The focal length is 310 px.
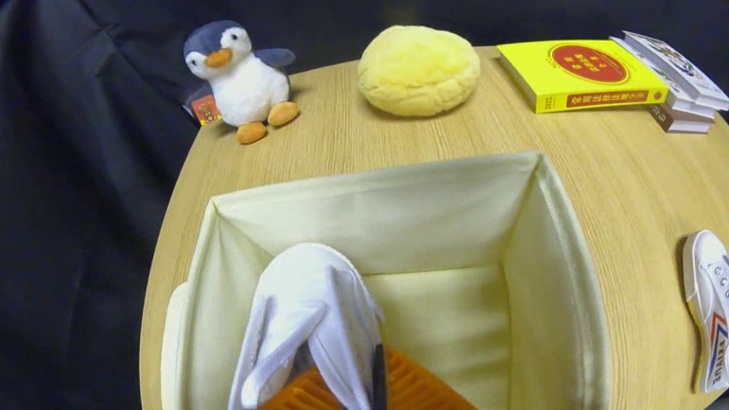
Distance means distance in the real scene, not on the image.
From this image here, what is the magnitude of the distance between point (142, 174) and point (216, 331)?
2.335 ft

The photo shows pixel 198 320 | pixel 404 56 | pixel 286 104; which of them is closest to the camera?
pixel 198 320

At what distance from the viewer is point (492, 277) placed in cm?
24.3

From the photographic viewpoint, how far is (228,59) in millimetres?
335

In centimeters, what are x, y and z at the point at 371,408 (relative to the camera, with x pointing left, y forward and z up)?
(-0.2, 8.4, -7.9)

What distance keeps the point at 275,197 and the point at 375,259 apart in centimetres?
10.2

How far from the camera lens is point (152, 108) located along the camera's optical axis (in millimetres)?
627

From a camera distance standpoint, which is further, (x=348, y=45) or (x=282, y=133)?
(x=348, y=45)

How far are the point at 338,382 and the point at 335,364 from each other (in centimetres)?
1.0

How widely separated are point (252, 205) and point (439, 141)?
0.861 ft

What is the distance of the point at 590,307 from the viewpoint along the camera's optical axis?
0.094 metres

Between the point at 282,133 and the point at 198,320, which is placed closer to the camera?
the point at 198,320

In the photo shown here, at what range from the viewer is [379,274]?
10.43 inches

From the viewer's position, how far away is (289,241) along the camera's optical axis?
0.673ft

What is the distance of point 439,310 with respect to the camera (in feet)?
0.791

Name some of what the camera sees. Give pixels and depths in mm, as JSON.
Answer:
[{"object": "open cream fabric storage box", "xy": [563, 287], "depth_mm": 117}, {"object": "yellow book", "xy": [581, 75], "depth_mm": 323}, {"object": "plush penguin", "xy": [241, 84], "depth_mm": 378}, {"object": "white shoe", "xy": [307, 325], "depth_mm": 120}, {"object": "round yellow cushion", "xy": [418, 70], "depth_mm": 322}]

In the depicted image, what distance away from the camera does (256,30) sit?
0.537 m

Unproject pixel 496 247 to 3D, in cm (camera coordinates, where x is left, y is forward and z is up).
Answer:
(-10.1, 21.8, -3.6)
